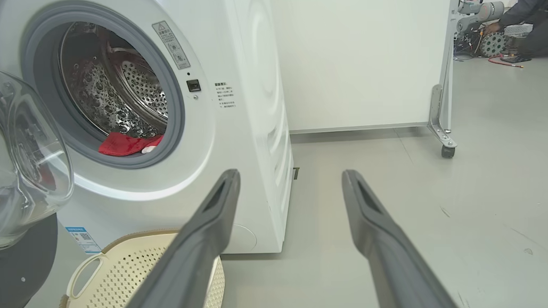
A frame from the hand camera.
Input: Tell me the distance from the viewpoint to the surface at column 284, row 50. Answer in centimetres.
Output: I'd say 100 centimetres.
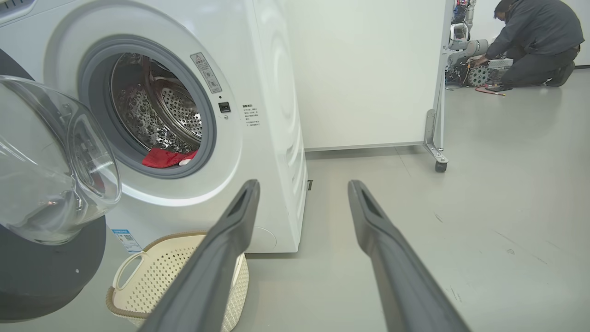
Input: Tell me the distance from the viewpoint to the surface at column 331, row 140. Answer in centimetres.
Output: I'd say 115 centimetres.
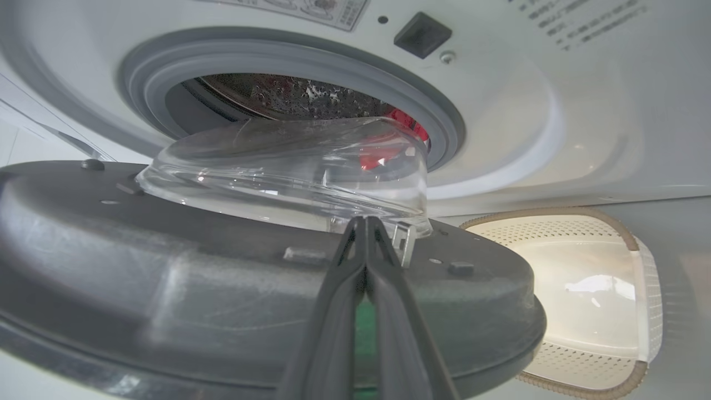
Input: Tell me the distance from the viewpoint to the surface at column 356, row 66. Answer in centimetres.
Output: I'd say 17 centimetres.
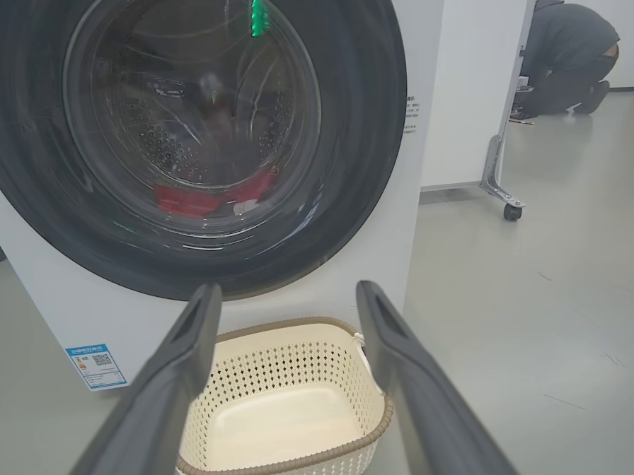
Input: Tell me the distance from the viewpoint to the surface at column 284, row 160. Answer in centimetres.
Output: I'd say 48 centimetres.
